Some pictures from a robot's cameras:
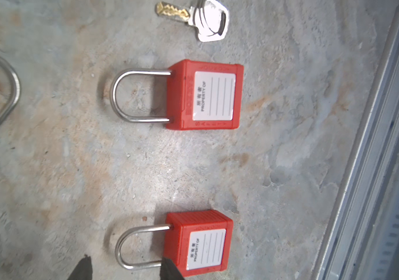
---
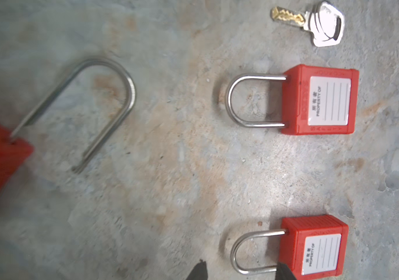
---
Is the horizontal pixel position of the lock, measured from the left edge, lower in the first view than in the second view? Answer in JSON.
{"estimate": "yes"}
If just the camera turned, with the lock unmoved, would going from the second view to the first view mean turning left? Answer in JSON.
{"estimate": "no"}
